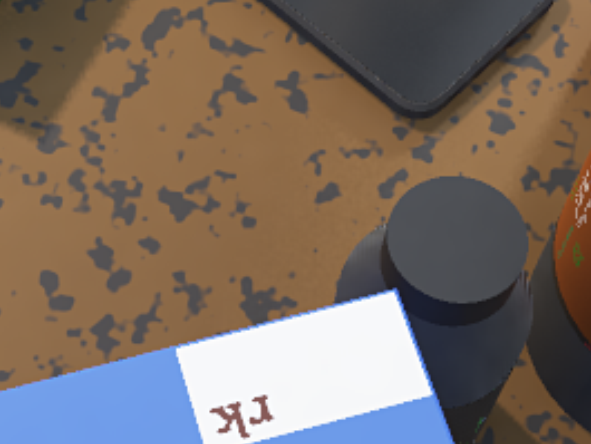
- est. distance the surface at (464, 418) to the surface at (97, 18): 7.3 inches
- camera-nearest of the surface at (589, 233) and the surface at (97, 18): the surface at (589, 233)
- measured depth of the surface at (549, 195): 19.0 inches
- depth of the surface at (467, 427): 15.8 inches
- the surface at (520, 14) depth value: 19.7 inches
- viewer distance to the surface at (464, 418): 15.5 inches
